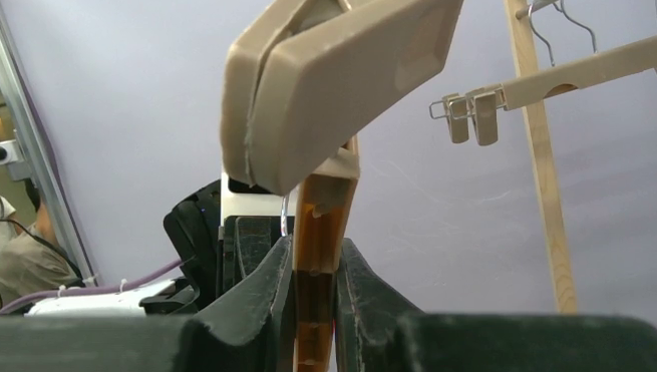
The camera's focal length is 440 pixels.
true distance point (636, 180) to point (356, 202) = 47 centimeters.
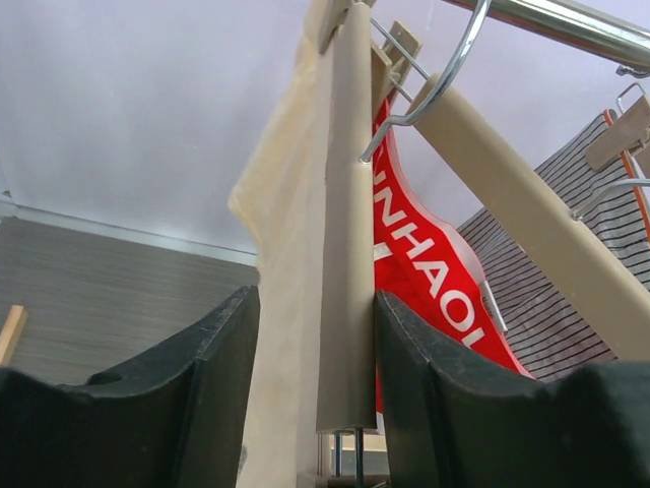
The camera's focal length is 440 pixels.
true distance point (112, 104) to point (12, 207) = 27 centimeters.
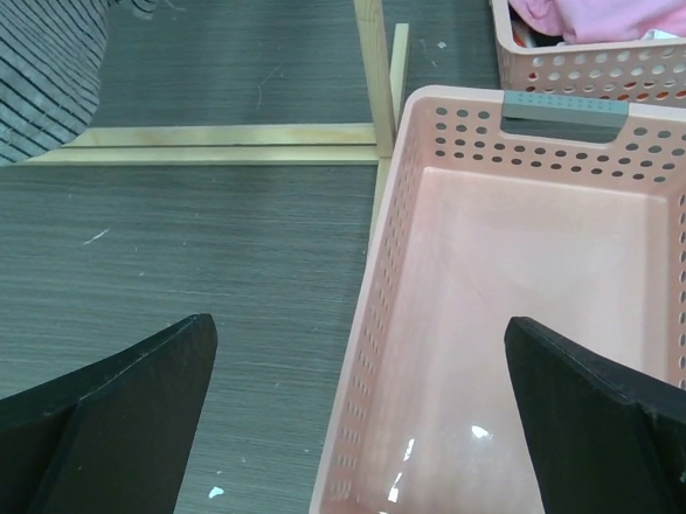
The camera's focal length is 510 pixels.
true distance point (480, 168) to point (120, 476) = 36 centimeters.
